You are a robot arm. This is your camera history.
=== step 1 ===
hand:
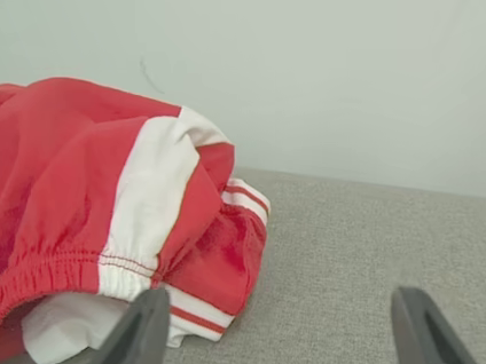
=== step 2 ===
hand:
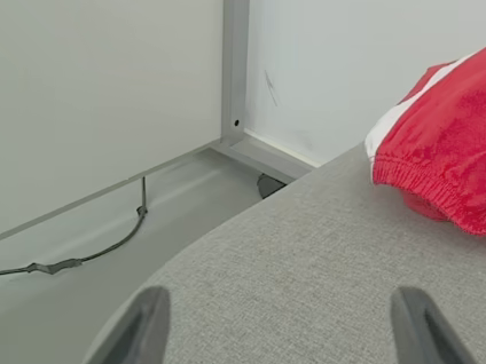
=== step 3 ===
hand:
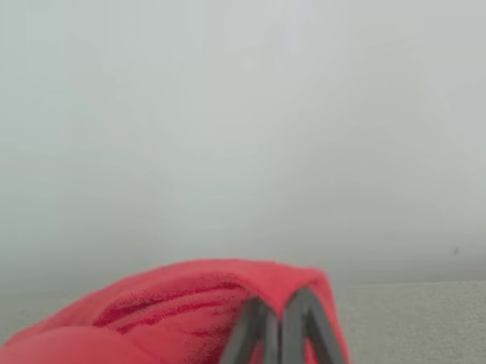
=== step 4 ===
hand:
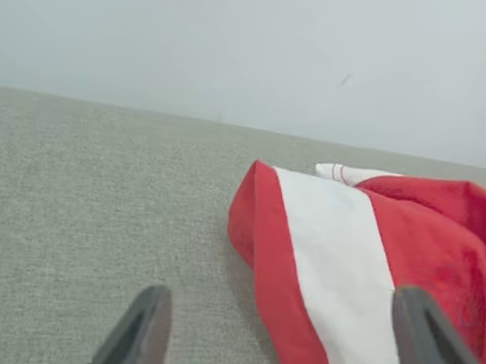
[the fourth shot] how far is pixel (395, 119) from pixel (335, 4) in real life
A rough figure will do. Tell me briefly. About 15cm.
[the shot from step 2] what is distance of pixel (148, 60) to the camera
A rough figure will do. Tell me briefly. 78cm or so.
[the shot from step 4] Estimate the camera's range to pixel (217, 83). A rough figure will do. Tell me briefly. Around 55cm.
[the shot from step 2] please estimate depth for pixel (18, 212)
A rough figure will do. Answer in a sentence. I'd say 70cm.
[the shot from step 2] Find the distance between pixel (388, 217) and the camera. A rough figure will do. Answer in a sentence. It's 35cm away.
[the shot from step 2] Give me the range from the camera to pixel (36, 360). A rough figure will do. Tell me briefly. 61cm.
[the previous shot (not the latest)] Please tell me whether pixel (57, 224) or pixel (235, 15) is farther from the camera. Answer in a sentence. That's pixel (57, 224).
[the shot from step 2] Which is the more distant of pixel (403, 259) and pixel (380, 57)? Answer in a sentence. I think pixel (380, 57).
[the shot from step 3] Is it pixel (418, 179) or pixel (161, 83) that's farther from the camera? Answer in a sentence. Pixel (418, 179) is farther.
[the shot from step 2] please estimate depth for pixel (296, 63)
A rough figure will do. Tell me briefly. 88cm.
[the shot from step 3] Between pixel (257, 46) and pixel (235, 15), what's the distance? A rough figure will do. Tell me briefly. ~3cm
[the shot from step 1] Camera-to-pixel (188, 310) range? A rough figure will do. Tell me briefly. Estimated at 24cm.
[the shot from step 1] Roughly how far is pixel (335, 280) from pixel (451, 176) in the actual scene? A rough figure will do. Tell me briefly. Best guess: 33cm.
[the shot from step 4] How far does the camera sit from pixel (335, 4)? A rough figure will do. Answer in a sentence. The camera is 54cm from pixel (335, 4).
